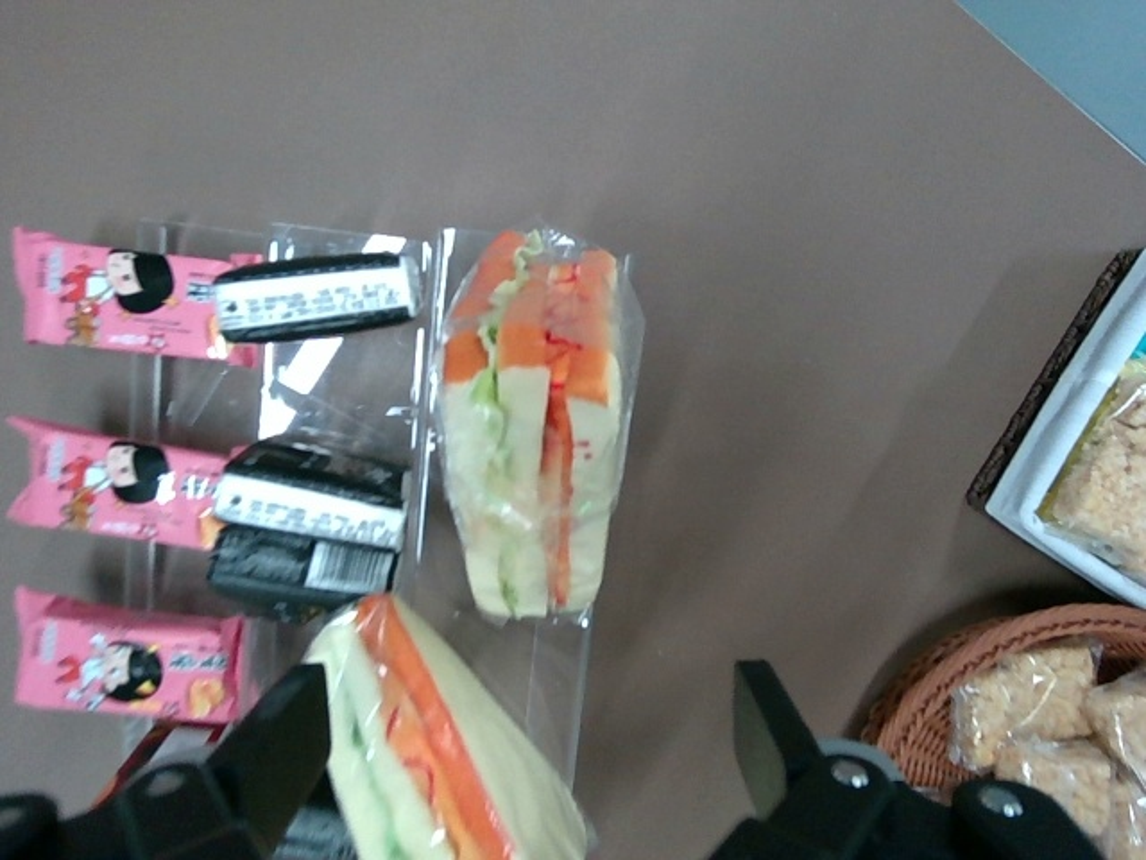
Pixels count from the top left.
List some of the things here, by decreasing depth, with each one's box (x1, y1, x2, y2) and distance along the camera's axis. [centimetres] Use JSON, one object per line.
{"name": "wrapped rice cracker", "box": [951, 640, 1098, 772], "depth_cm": 45.4}
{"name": "wrapped rice cracker", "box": [996, 740, 1114, 838], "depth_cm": 43.3}
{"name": "white rectangular tray", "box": [985, 254, 1146, 607], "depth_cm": 43.2}
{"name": "brown wicker basket", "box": [861, 604, 1146, 788], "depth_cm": 42.9}
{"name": "clear plastic tray", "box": [124, 222, 591, 783], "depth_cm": 41.2}
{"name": "pink snack package", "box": [14, 586, 244, 724], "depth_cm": 34.6}
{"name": "pink snack package", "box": [7, 416, 226, 550], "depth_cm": 33.7}
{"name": "pink snack package", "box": [13, 228, 261, 367], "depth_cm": 32.6}
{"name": "black wrapped snack", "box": [208, 525, 398, 624], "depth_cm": 28.2}
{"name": "black wrapped snack", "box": [215, 437, 408, 552], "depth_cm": 27.7}
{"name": "black wrapped snack", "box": [213, 253, 421, 342], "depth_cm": 26.9}
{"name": "wrapped sandwich", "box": [308, 595, 587, 860], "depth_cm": 23.3}
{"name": "wrapped sandwich", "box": [439, 231, 643, 618], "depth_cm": 17.3}

